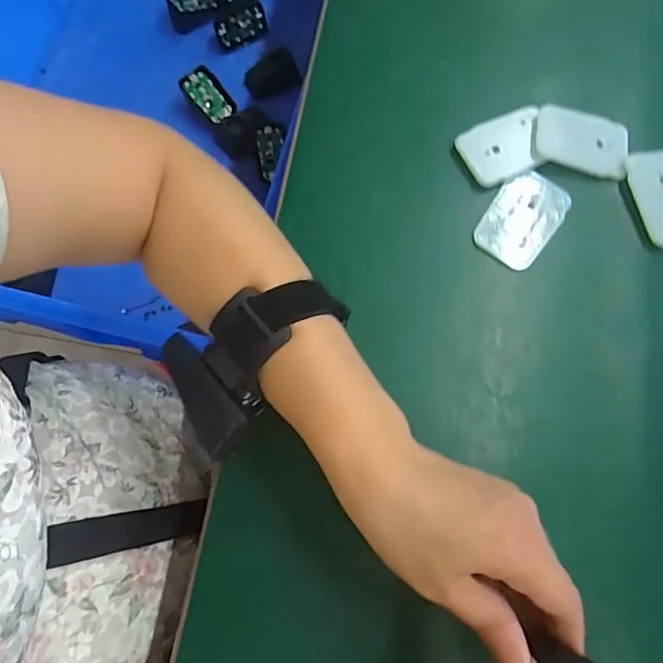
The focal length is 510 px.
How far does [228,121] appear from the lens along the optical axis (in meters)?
0.609

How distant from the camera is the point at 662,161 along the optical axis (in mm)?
342

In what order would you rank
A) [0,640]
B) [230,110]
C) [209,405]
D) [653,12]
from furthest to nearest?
[230,110]
[653,12]
[209,405]
[0,640]

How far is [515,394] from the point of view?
314mm

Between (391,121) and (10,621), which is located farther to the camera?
(391,121)

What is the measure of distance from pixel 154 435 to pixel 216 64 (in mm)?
496

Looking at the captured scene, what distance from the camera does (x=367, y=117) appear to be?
23.08 inches

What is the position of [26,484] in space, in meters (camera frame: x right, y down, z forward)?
(-0.123, 0.062, 0.205)

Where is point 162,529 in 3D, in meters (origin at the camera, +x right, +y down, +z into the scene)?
(-0.114, 0.134, 0.343)

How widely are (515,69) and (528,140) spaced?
268 millimetres

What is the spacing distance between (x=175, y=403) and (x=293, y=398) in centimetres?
24.4

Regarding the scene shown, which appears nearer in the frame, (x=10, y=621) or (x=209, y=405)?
(x=10, y=621)

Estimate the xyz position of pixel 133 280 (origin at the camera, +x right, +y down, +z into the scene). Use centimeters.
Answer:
(-23.3, -5.9, 59.6)

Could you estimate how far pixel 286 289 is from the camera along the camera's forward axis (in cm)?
24.9

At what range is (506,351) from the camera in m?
0.322

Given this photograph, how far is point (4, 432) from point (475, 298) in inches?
10.50

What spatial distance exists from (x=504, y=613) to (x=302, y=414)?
12.4 centimetres

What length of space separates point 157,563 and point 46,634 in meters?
0.074

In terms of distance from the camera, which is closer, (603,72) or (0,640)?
(0,640)

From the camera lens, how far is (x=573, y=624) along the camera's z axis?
22.0cm

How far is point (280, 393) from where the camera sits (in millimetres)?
239

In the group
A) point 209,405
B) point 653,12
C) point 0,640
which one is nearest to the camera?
point 0,640

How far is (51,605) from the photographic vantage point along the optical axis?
0.278 meters
